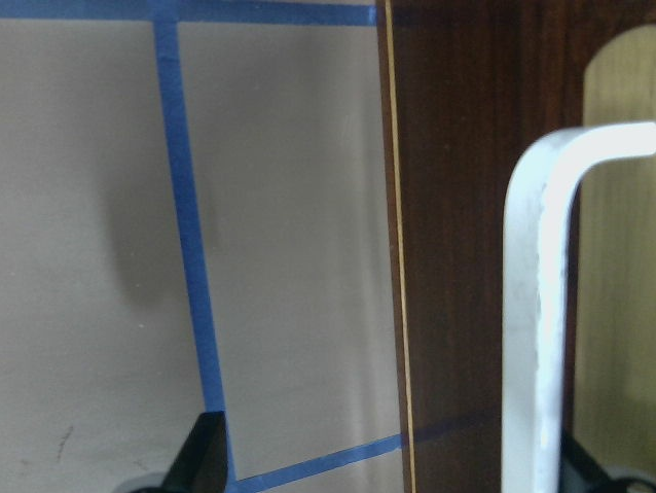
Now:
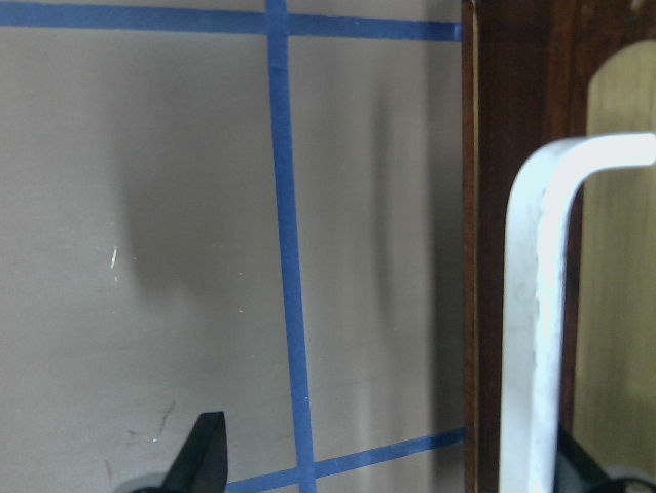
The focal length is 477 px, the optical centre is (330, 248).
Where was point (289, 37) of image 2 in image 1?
[179, 24]
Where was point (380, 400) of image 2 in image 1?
[306, 412]
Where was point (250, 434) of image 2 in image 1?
[161, 456]
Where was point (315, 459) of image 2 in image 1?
[237, 477]
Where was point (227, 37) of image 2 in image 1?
[106, 25]
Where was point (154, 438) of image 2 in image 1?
[52, 467]
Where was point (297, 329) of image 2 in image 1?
[208, 342]
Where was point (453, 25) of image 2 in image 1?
[367, 8]
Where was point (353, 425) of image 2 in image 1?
[277, 439]
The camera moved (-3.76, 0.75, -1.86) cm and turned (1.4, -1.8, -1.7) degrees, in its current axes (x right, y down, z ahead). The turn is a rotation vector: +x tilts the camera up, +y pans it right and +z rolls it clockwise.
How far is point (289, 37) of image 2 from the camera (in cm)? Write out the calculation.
Match in image 1: (179, 24)
Lens distortion: small
With the camera's turn undone = (179, 24) rotated by (-1.4, 1.8, 1.7) degrees = (203, 36)
Disparity in x = 203 - 289 = -86 px
Pixels from centre = 203 - 330 = -127 px
Depth = (focal length * move right - pixels from centre * move ahead) / disparity = (477 * (-3.76) - (-127) * (-1.86)) / (-86) = (-1793.52 - 236.22) / (-86) = -2029.74 / (-86) = 23.6 cm
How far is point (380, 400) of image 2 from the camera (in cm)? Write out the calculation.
Match in image 1: (306, 412)
Lens distortion: small
With the camera's turn undone = (306, 412) rotated by (-1.4, 1.8, 1.7) degrees = (316, 424)
Disparity in x = 316 - 380 = -64 px
Pixels from centre = 316 - 330 = -14 px
Depth = (focal length * move right - pixels from centre * move ahead) / disparity = (477 * (-3.76) - (-14) * (-1.86)) / (-64) = (-1793.52 - 26.04) / (-64) = -1819.56 / (-64) = 28.4 cm
